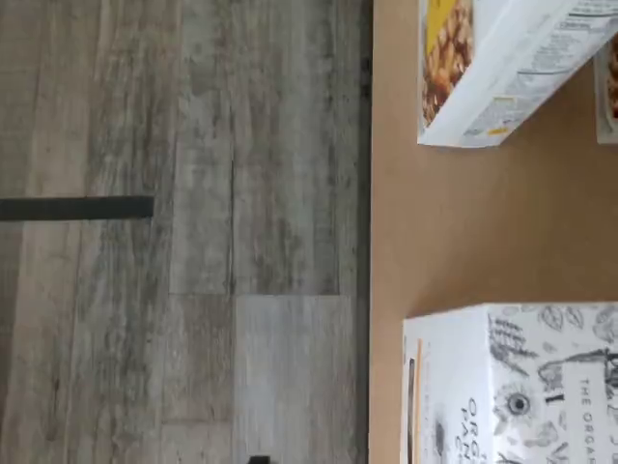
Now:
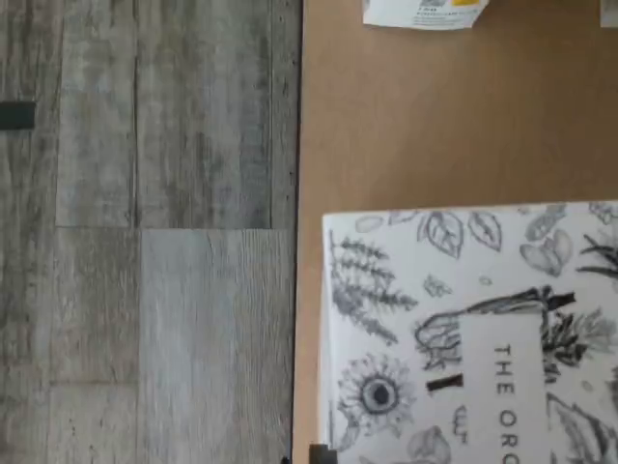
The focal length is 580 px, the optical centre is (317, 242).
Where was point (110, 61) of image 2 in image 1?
[213, 164]
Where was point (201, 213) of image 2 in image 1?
[283, 282]
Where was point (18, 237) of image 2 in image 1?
[139, 302]
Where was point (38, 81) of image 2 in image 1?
[156, 180]
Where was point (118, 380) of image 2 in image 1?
[216, 418]
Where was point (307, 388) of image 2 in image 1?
[381, 421]
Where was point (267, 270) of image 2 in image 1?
[335, 328]
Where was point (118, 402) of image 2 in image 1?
[216, 437]
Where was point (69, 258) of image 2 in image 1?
[178, 319]
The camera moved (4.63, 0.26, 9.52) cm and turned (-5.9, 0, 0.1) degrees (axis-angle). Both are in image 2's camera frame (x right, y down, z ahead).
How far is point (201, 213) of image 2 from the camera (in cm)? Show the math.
In image 1: (283, 282)
Lens distortion: small
With the camera's turn undone = (283, 282) rotated by (5.9, 0, -0.1) degrees = (283, 222)
Disparity in x = 283 - 201 = 82 px
Pixels from centre = 283 - 317 = -34 px
Depth = (focal length × move right - pixels from centre × move ahead) / disparity = (580 × 4.63 - (-34) × 9.52) / 82 = (2685.4 - (-323.68)) / 82 = 3009.08 / 82 = 36.7 cm
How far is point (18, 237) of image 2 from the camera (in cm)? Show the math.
In image 1: (139, 302)
Lens distortion: small
With the camera's turn undone = (139, 302) rotated by (5.9, 0, -0.1) degrees = (140, 242)
Disparity in x = 140 - 18 = 122 px
Pixels from centre = 140 - 317 = -177 px
Depth = (focal length × move right - pixels from centre × move ahead) / disparity = (580 × 4.63 - (-177) × 9.52) / 122 = (2685.4 - (-1685.04)) / 122 = 4370.44 / 122 = 35.8 cm
